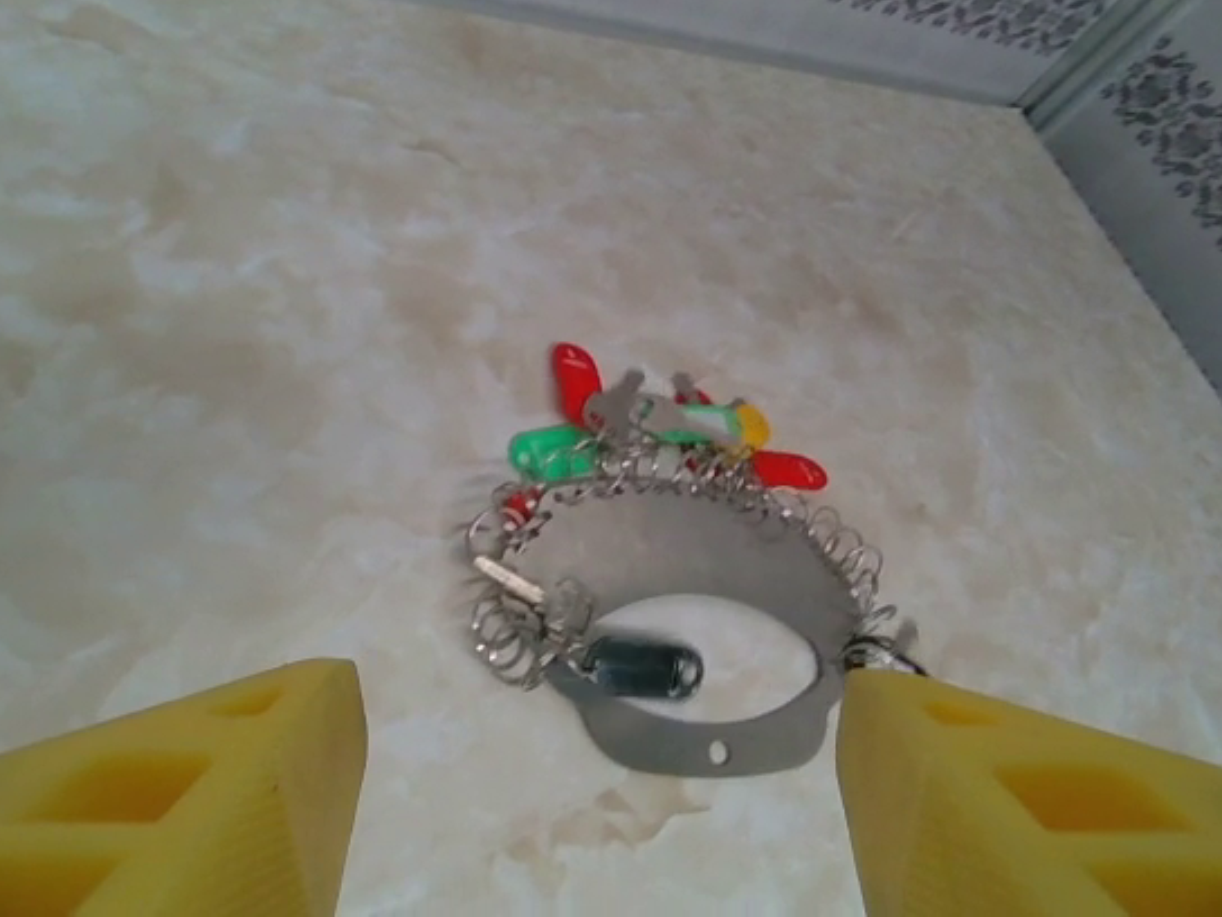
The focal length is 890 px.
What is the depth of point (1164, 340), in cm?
68.5
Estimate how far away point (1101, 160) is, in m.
0.822
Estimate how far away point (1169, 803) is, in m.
0.065
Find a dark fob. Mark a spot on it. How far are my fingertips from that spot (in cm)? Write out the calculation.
Where the fingertips would meet: at (603, 707), depth: about 9.4 cm
Dark fob: at (645, 668), depth: about 34.1 cm
Forward = object depth - fingertip depth = 34.1 - 9.4 = 24.7 cm
Right of the fingertips: about 1.8 cm
Down from the fingertips: about 7.5 cm
Distance = sqrt(forward^2 + right^2 + down^2) = sqrt(24.7^2 + 1.8^2 + 7.5^2) = 25.9 cm
